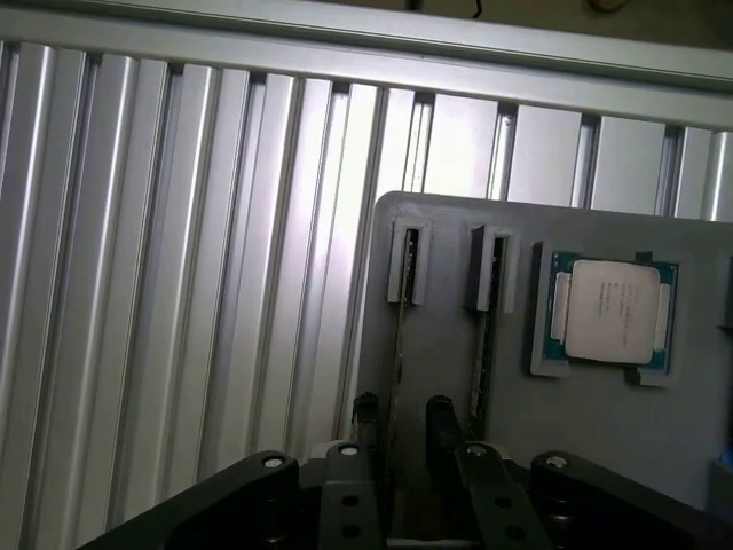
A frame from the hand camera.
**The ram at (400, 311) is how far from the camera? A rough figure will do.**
18 cm

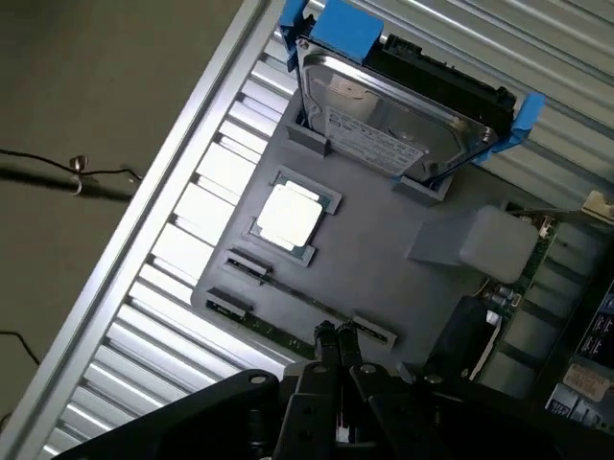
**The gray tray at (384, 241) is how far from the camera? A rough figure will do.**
30 cm

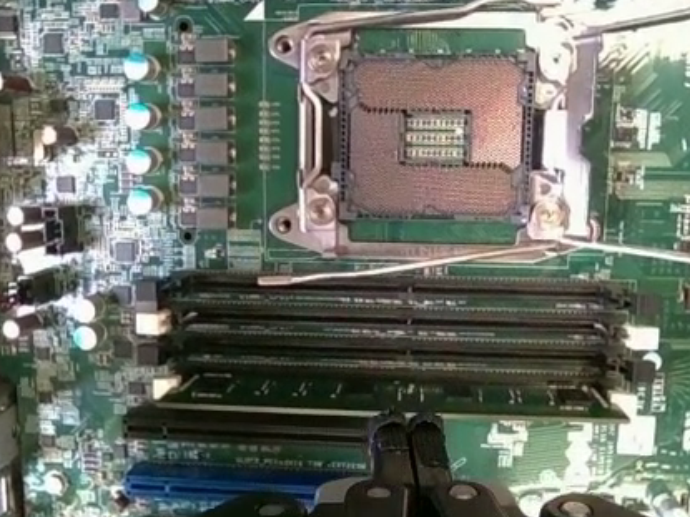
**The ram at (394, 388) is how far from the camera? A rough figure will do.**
21 cm

